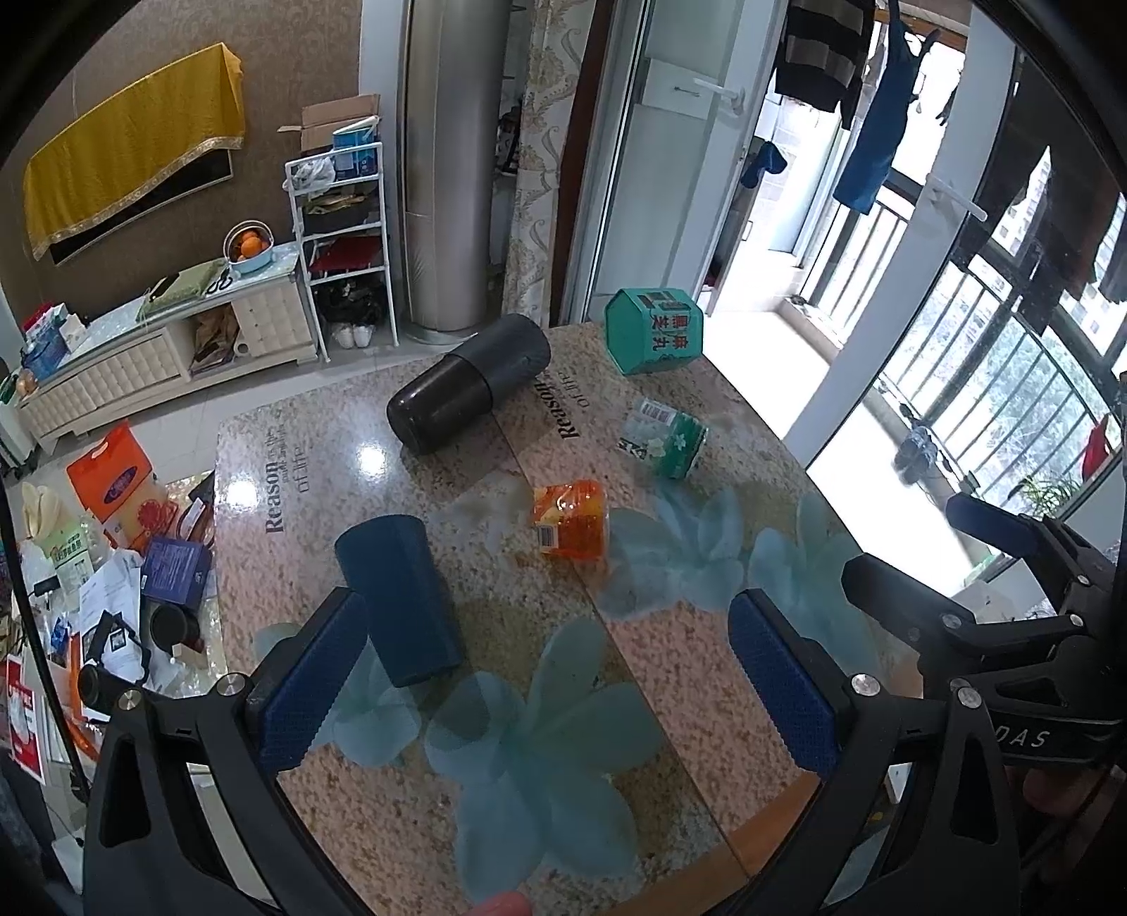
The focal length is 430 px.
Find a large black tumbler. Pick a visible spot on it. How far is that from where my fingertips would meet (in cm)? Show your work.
Where the fingertips would meet: pixel (553, 581), depth ≈ 13.1 cm
Large black tumbler: pixel (475, 376), depth ≈ 40.6 cm
Forward = object depth - fingertip depth = 40.6 - 13.1 = 27.5 cm
Right of the fingertips ≈ -7.6 cm
Down from the fingertips ≈ -12.3 cm
Straight-line distance = sqrt(forward^2 + right^2 + down^2) = sqrt(27.5^2 + (-7.6)^2 + (-12.3)^2) = 31.1 cm
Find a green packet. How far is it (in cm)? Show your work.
Position in the image: (663, 437)
Opposite edges: (625, 421), (697, 457)
Apparent span = sqrt((697 - 625)^2 + (457 - 421)^2) = 80 px
Actual span ≈ 7.9 cm
Depth = focal length * actual span / apparent span = 430 * 7.9 / 80 = 42.5 cm
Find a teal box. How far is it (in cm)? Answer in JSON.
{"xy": [655, 329], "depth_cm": 46.7}
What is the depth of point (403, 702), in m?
0.282
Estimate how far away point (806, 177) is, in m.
1.595
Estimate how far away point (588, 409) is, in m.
0.490
